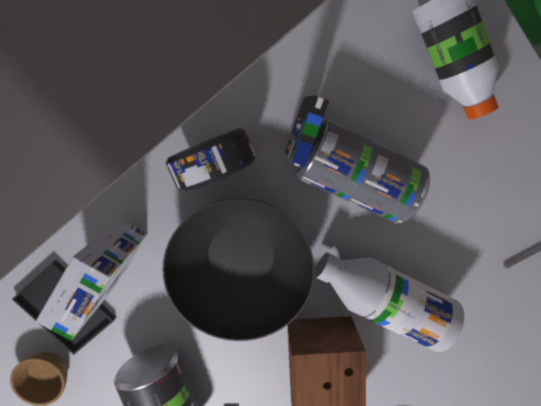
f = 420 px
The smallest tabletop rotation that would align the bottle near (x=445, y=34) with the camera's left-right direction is 63°.
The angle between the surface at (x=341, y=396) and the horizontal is 0°.
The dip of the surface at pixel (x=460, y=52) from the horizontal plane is 25°.
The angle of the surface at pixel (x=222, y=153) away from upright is 65°.
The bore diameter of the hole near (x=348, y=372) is 1.0 cm.
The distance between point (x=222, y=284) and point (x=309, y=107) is 23.4 cm.
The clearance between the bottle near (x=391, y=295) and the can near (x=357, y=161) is 4.6 cm.
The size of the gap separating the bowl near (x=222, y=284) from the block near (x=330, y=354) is 2.2 cm.
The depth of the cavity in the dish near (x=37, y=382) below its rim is 2.2 cm.
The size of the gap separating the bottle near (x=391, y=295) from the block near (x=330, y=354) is 1.9 cm.
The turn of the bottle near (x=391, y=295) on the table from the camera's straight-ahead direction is 58°.
